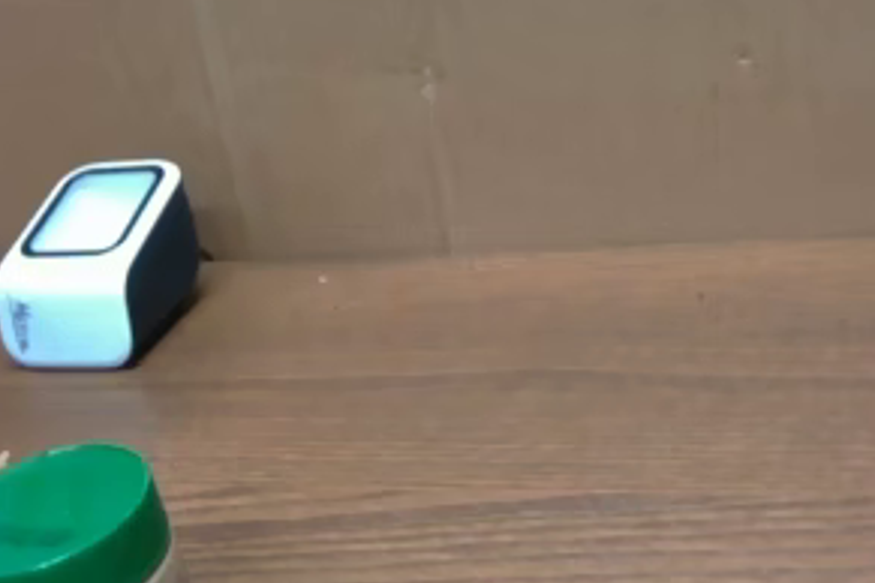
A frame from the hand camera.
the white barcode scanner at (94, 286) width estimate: 11.5cm.
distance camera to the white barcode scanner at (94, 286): 55.5cm.
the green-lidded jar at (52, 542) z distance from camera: 28.9cm.
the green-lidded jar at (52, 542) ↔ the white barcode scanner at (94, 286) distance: 29.0cm.
